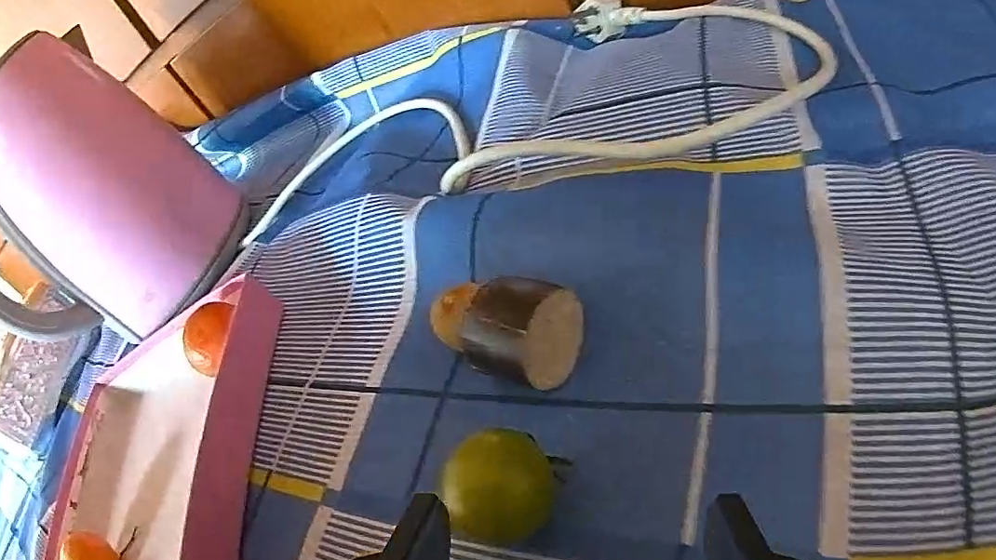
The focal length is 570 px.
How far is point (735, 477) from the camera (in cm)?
15.2
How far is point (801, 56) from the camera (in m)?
0.235
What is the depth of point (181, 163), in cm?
30.8
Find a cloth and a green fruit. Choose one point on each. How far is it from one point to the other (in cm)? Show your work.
Cloth: pixel (993, 321), depth ~ 14.1 cm
Green fruit: pixel (496, 489), depth ~ 14.8 cm
Gap across the image ~ 15.6 cm
Depth gap = 14.8 - 14.1 = 0.7 cm
Distance = sqrt(gap across the image**2 + depth gap**2) = sqrt(15.6**2 + 0.7**2) = 15.6 cm
